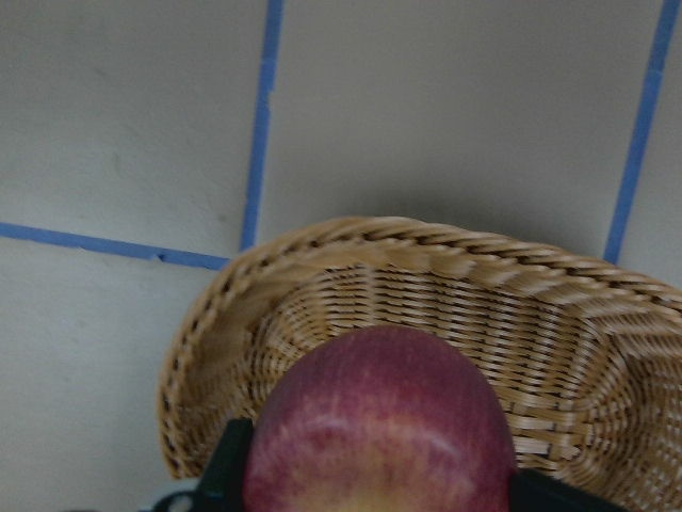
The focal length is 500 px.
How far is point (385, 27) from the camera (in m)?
0.285
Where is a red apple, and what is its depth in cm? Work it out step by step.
Position in the image: (382, 421)
Opposite edges: (259, 419), (504, 419)
Apparent size = 504 - 259 = 245 px
Physical size ≈ 7.0 cm
Distance from the camera = focal length × physical size / apparent size = 500 × 7.0 / 245 = 14.3 cm
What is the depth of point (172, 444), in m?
0.281
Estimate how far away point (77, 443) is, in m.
0.346
